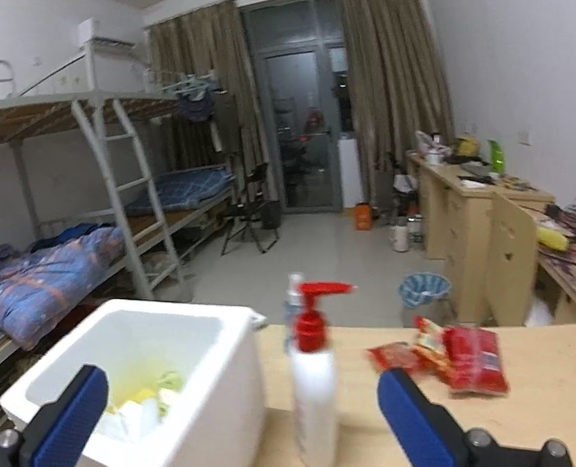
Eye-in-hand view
1. Give a pixel on the foam box, and its distance along the optical axis in mm.
(188,445), 154 millimeters
2. Is there a red nozzle in this image? (yes/no)
yes
3. Which one is more distant from the lens: the point at (106,61) or the point at (298,34)?
The point at (298,34) is the farther one.
